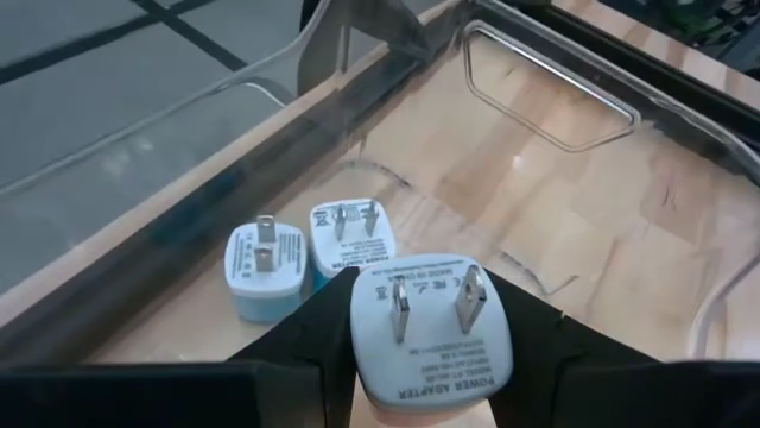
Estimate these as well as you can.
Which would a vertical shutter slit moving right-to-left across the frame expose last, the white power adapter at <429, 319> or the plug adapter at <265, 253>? The plug adapter.
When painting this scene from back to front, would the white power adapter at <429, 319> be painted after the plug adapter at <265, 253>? Yes.
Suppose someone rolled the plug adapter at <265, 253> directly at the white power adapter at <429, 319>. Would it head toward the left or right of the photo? Right.
